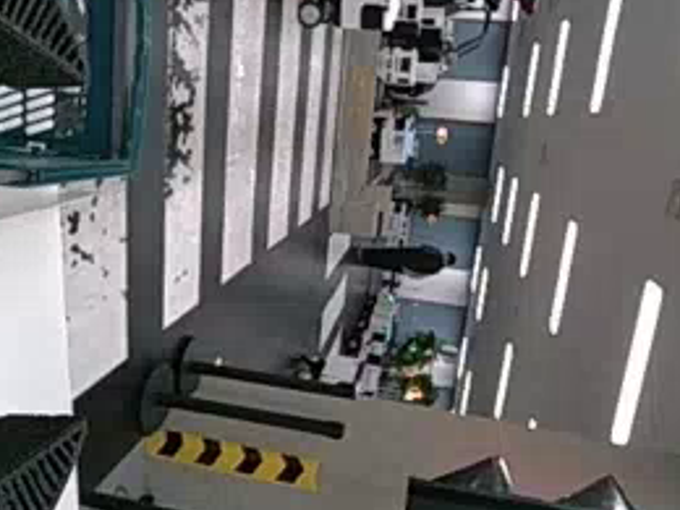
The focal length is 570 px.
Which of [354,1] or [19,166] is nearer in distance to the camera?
[19,166]

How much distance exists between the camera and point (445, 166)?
14119 mm

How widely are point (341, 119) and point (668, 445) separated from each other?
456.6cm

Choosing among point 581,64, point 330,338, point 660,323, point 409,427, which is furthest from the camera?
point 330,338

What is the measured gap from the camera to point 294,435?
273.8cm

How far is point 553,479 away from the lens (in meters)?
2.655

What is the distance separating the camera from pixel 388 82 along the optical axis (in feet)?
30.232

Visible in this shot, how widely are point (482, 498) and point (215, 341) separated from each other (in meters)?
2.043

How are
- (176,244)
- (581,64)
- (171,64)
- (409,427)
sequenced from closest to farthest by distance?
1. (171,64)
2. (176,244)
3. (409,427)
4. (581,64)

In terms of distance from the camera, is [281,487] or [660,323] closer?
[281,487]

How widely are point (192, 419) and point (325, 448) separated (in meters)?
0.662

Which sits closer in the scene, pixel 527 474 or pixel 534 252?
pixel 527 474

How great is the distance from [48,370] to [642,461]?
3068mm

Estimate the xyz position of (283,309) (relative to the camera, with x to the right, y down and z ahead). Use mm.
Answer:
(-510, 486, 5015)

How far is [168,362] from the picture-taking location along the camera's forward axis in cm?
268.8

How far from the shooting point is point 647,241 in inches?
165.39

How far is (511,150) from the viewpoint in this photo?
11.725m

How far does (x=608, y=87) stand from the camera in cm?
567.9

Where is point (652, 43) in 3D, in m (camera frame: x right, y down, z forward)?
(2.465, -1.685, 4.635)

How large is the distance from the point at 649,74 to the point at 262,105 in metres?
3.152

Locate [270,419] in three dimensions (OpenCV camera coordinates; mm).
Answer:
(-303, 709, 2427)

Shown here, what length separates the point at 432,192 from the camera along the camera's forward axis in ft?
46.596

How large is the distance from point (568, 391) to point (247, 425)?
3890 mm
